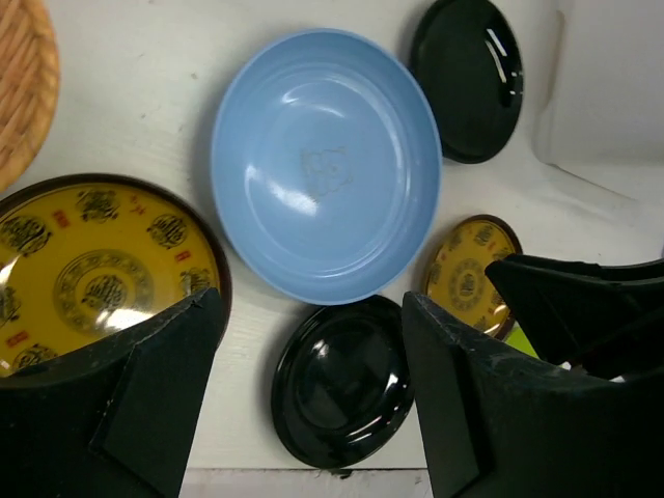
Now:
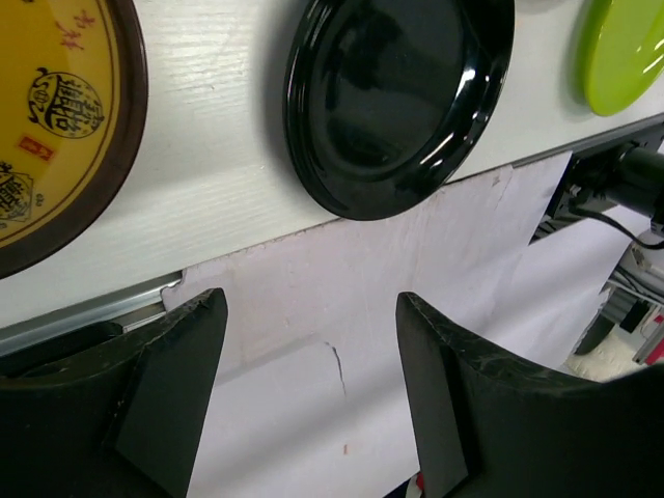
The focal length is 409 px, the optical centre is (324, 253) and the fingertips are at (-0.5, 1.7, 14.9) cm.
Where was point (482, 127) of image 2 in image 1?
[401, 420]
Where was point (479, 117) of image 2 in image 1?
[399, 412]
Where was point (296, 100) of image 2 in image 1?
[283, 370]
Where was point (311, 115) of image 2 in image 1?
[291, 381]
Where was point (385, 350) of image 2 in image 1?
out of view
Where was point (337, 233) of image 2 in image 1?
[287, 482]
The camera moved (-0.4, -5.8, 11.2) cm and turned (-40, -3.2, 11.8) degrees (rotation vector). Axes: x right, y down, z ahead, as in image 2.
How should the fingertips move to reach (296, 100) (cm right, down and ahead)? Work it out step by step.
Match in image 1: (283, 370)
Lens distortion: small, but the shift is too small to rely on once the turn is undone
Estimated depth ~ 17.8 cm
Right of the camera = (x - centre x) * depth / focal length = (296 - 324) * 17.8 / 409 = -1.2 cm
Down from the camera = (y - centre y) * depth / focal length = (100 - 253) * 17.8 / 409 = -6.7 cm
From the fingertips = (right, down, depth) - fingertips = (-1.2, -6.7, 17.8) - (-0.5, 1.7, 14.9) = (-0.7, -8.4, 2.9) cm
If I closed now, would that point be between the fingertips? no
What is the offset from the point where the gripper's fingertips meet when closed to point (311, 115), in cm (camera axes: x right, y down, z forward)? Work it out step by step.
Match in image 1: (291, 381)
Lens distortion: small
With the camera's turn undone = (291, 381) rotated by (40, 3.2, -11.8) degrees = (311, 87)
Shift in y = 87 - 115 = -28 px
Pixels from centre = 87 - 253 = -166 px
Depth = (focal length * move down - pixels from centre * move ahead) / shift = (409 * (-5.8) - (-166) * 11.2) / (-28) = (-2372.2 - (-1859.2)) / (-28) = -513 / (-28) = 18.3 cm
Right of the camera = (x - centre x) * depth / focal length = (311 - 324) * 18.3 / 409 = -0.6 cm
Down from the camera = (y - centre y) * depth / focal length = (115 - 253) * 18.3 / 409 = -6.2 cm
From the fingertips = (right, down, depth) - fingertips = (-0.6, -6.2, 18.3) - (-0.5, 1.7, 14.9) = (-0.1, -7.9, 3.4) cm
If I closed now, would that point be between the fingertips? no
